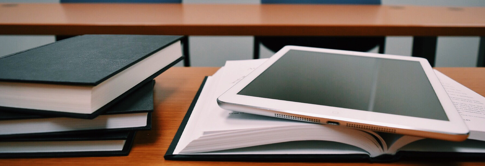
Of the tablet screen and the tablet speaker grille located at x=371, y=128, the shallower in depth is the tablet speaker grille.
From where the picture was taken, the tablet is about 30 centimeters away.
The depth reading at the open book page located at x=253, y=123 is 28 centimeters.
